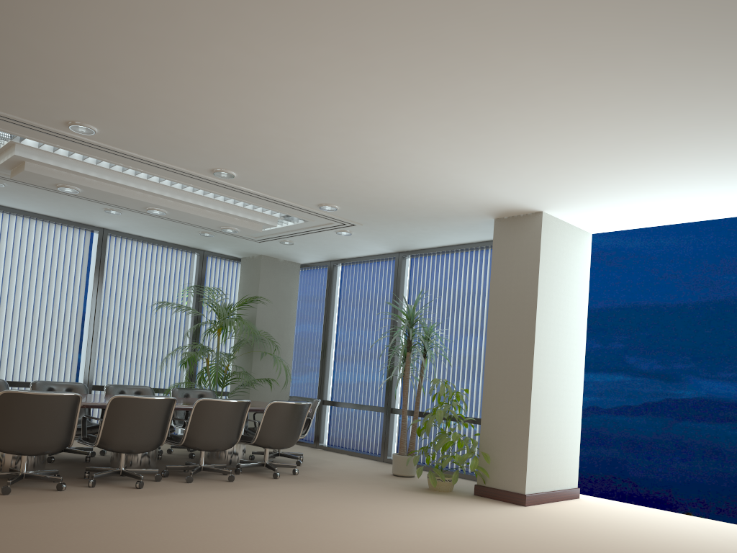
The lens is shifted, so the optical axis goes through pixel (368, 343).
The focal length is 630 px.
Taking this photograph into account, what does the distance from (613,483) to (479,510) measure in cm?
2693

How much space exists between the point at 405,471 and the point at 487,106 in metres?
4.72

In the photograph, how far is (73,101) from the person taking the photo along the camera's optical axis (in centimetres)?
471

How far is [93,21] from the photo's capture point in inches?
140

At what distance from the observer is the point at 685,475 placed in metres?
29.2

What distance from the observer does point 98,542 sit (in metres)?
4.01

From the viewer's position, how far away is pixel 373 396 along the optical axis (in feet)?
31.4

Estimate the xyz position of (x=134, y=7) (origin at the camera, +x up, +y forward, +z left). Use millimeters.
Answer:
(1800, 3397, 1250)

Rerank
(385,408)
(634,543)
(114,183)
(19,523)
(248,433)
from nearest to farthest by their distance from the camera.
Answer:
(19,523) → (634,543) → (114,183) → (248,433) → (385,408)

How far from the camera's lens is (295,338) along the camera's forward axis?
11067 mm

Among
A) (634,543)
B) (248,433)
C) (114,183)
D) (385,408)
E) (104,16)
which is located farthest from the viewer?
(385,408)

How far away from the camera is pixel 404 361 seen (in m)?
8.05

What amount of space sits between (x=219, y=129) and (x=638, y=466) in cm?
2947

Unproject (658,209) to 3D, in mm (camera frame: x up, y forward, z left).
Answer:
(1324, 6232, -2852)

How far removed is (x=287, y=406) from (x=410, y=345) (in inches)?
70.7

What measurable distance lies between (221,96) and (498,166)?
235 centimetres

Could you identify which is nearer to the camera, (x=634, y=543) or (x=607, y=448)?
(x=634, y=543)

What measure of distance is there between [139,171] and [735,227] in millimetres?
30142

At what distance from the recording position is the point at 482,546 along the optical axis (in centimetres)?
467

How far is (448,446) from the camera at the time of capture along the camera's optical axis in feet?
24.1

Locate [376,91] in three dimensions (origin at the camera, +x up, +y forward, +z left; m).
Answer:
(1.66, 4.16, -0.05)

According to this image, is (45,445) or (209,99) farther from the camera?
(45,445)
